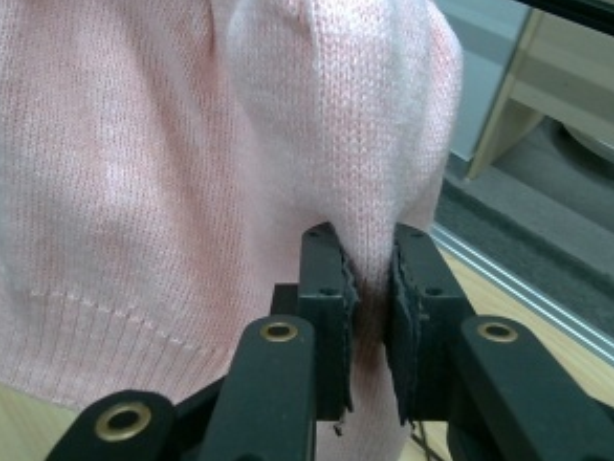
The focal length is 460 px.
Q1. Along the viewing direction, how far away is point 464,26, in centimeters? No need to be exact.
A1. 130 cm.

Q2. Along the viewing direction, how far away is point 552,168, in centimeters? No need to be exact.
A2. 162 cm.

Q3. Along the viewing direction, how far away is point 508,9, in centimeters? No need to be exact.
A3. 119 cm.

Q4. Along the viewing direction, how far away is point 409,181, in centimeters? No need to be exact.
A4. 11 cm.

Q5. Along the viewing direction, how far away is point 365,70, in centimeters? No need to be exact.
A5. 9 cm.

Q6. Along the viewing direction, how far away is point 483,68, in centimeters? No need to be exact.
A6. 131 cm.

